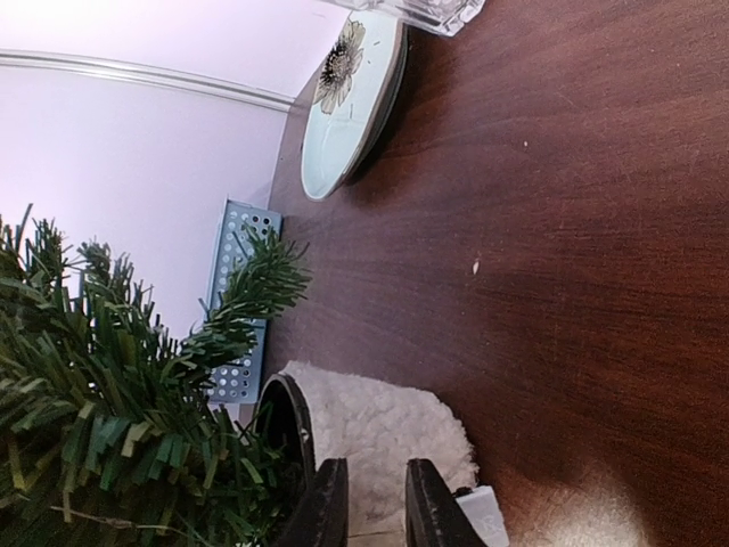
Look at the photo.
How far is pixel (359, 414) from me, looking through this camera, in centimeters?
Looks like 11.8 centimeters.
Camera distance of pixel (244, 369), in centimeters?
49.1 centimeters from the camera.
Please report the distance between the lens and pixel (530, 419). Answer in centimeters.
Pixel (530, 419) sits about 11.3 centimeters away.
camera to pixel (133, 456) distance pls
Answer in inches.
That's 3.2 inches.
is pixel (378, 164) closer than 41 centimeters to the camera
yes
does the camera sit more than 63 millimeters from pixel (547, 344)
yes
